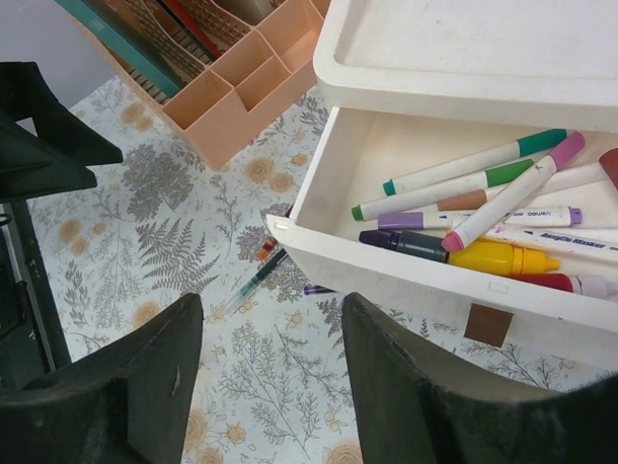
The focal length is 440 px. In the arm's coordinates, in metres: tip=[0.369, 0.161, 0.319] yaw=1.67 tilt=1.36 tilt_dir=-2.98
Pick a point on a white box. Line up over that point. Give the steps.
White box: pixel (611, 334)
Going straight down, the gripper lands at: (378, 411)
Gap right in the picture ≈ 0.130 m
Gap up in the picture ≈ 0.002 m
Picture right, in the arm's axes = (cos(yaw), sin(yaw)) = (cos(1.67), sin(1.67)) = (-0.099, 0.995)
Picture up, in the arm's axes = (-sin(yaw), cos(yaw)) = (-0.995, -0.099)
Move = gap right * picture right + gap up * picture up = 0.130 * (-0.099, 0.995) + 0.002 * (-0.995, -0.099) = (-0.015, 0.129) m
New position = tip + move = (0.369, 0.161) + (-0.015, 0.129) = (0.354, 0.290) m
Distance to move = sqrt((-0.015)^2 + 0.129^2) = 0.130 m
Lined up to begin with (within 0.02 m)? 0.130 >= 0.02, so no
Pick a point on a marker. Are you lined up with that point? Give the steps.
Marker: pixel (473, 227)
Going straight down, the gripper lands at: (378, 411)
Gap right in the picture ≈ 0.087 m
Gap up in the picture ≈ 0.075 m
Picture right, in the arm's axes = (cos(yaw), sin(yaw)) = (cos(1.67), sin(1.67)) = (-0.099, 0.995)
Picture up, in the arm's axes = (-sin(yaw), cos(yaw)) = (-0.995, -0.099)
Move = gap right * picture right + gap up * picture up = 0.087 * (-0.099, 0.995) + 0.075 * (-0.995, -0.099) = (-0.083, 0.079) m
New position = tip + move = (0.369, 0.161) + (-0.083, 0.079) = (0.286, 0.240) m
Distance to move = sqrt((-0.083)^2 + 0.079^2) = 0.115 m
Lined up (within 0.02 m)? 0.115 >= 0.02, so no
